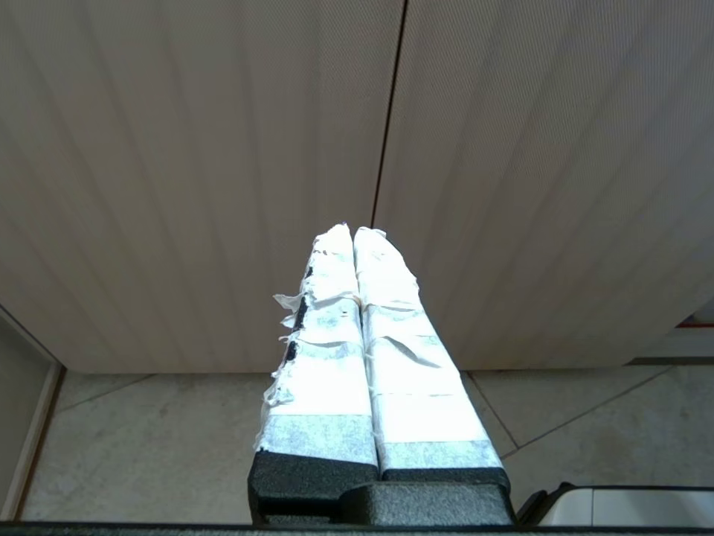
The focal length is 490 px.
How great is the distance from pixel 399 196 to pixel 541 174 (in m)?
0.114

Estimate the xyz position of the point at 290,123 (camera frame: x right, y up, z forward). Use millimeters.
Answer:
(-48, 103, 344)

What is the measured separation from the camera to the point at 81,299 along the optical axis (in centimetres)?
51.3

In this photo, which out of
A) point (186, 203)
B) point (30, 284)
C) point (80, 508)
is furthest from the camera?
point (80, 508)

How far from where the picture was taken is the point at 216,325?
58.1 centimetres

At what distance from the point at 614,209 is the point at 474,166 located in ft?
0.488

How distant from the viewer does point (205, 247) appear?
1.489 ft

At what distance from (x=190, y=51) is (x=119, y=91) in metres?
0.060

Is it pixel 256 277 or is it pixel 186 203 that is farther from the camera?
pixel 256 277

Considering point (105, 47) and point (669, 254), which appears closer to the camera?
point (105, 47)

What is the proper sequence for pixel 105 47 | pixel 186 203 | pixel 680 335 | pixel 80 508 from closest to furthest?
pixel 105 47 < pixel 186 203 < pixel 80 508 < pixel 680 335

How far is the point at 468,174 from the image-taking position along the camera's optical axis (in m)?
0.401

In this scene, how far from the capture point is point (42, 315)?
539 millimetres

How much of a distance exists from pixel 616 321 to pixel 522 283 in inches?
6.95

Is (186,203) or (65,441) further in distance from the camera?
(65,441)

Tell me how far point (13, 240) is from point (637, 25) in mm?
516

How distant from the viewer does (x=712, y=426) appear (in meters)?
0.772

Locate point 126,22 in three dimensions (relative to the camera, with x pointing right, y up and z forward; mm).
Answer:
(-135, 144, 273)

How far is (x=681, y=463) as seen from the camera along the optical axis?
0.736 metres

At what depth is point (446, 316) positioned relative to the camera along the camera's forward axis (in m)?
0.599

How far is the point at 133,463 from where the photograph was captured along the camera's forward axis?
26.02 inches

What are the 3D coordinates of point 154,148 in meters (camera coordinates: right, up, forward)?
(-0.152, 0.090, 0.352)

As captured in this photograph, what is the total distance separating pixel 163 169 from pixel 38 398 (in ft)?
1.646
